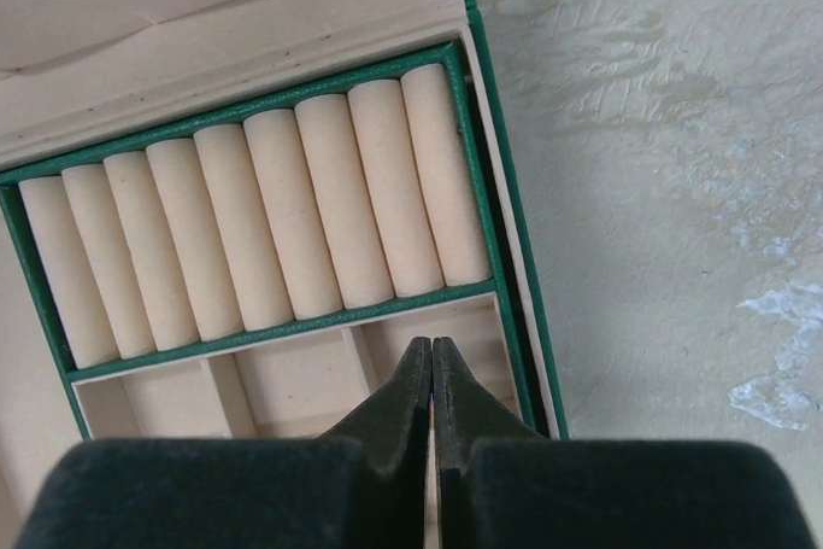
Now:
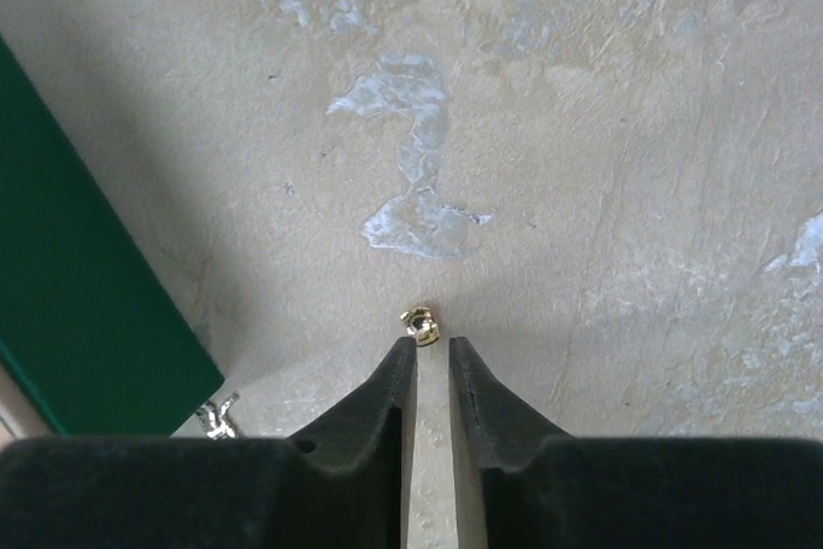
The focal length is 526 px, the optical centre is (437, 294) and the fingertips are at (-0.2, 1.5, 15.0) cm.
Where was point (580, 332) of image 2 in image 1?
out of view
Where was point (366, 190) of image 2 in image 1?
[743, 365]
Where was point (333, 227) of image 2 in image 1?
[707, 384]
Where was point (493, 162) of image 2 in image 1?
out of view
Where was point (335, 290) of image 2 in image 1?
[690, 428]
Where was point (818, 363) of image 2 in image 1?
out of view
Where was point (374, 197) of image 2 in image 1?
[747, 372]
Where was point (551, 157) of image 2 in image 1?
out of view
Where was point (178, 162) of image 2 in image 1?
[608, 309]
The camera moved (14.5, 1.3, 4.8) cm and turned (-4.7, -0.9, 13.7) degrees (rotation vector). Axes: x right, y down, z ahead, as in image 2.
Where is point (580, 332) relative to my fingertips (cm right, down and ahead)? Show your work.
Same point in image 1: out of view, so can't triangulate
Depth by eye ≈ 16.1 cm
Right of the camera = (x - centre x) * depth / focal length = (580 - 437) * 16.1 / 526 = 4.4 cm
Down from the camera = (y - centre y) * depth / focal length = (332 - 294) * 16.1 / 526 = 1.2 cm
Offset = (right, down, depth) - fingertips = (4.4, 1.2, 16.1) - (-0.2, 1.5, 15.0) = (4.6, -0.3, 1.1) cm
Would the fingertips close on that exact spot? maybe
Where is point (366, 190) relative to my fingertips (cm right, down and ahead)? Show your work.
Same point in image 1: (743, 365)
Lens distortion: small
Without the rotation = (743, 365) rotated by (4.7, 0.9, -13.7) degrees = (757, 247)
Disparity in x = 757 - 366 = 391 px
Pixels from centre = 757 - 437 = 320 px
Depth = (focal length * move right - pixels from centre * move ahead) / disparity = (526 * 14.5 - 320 * 4.8) / 391 = (7627 - 1536) / 391 = 6091 / 391 = 15.6 cm
Right of the camera = (x - centre x) * depth / focal length = (366 - 437) * 15.6 / 526 = -2.1 cm
Down from the camera = (y - centre y) * depth / focal length = (190 - 294) * 15.6 / 526 = -3.1 cm
Offset = (right, down, depth) - fingertips = (-2.1, -3.1, 15.6) - (-0.2, 1.5, 15.0) = (-1.9, -4.6, 0.6) cm
Would the fingertips close on that exact spot? no
